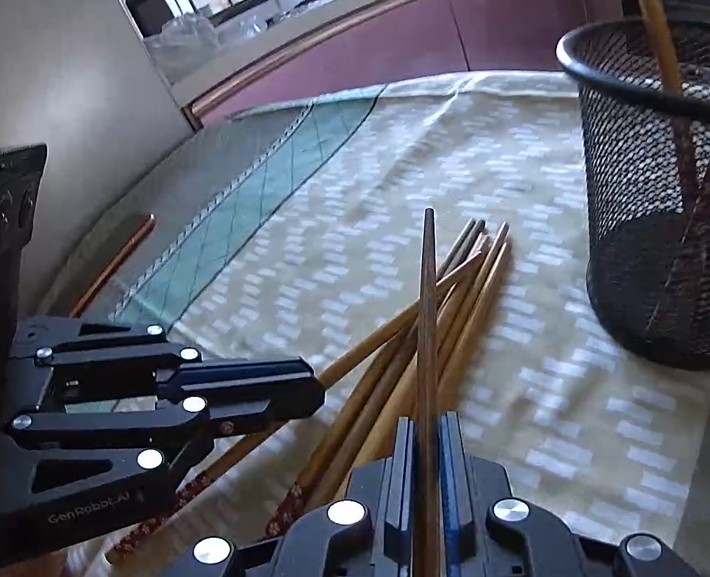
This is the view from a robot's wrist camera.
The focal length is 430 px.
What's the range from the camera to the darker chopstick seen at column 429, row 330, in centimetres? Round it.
15 centimetres

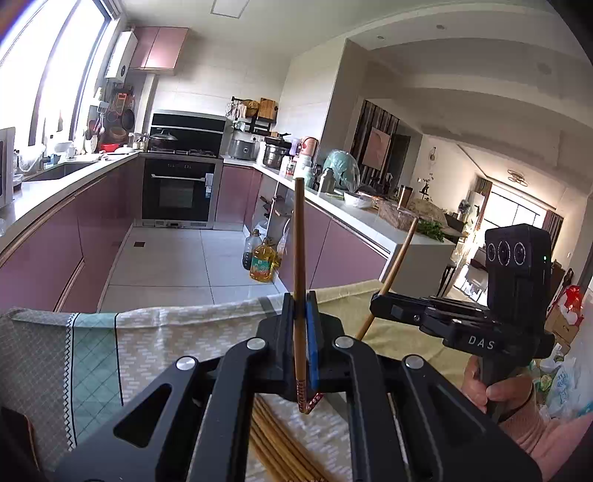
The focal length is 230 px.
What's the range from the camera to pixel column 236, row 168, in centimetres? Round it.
222 centimetres

